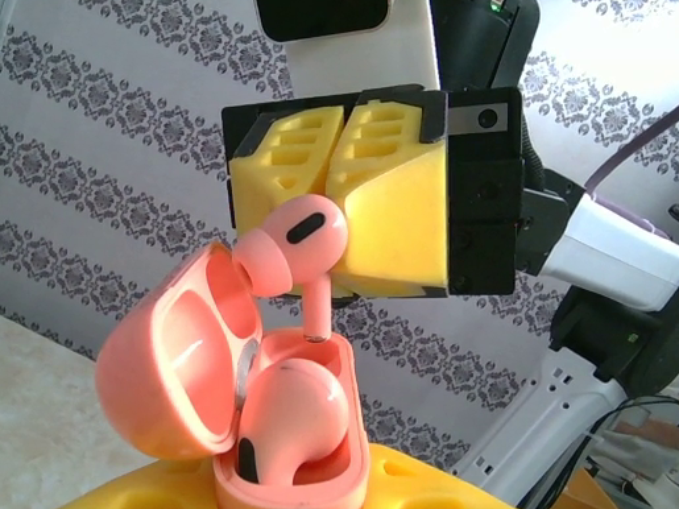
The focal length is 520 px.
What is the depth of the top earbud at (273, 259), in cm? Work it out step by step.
Actual size ≈ 1.8 cm
Edge pixels: (234, 252), (328, 270)
Size in pixels = sqrt((328 - 234)^2 + (270 - 252)^2) = 96 px
Depth = focal length * actual size / size in pixels = 520 * 1.8 / 96 = 9.8 cm
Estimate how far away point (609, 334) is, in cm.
43.0
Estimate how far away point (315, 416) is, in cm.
7.0
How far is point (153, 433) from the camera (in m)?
0.064
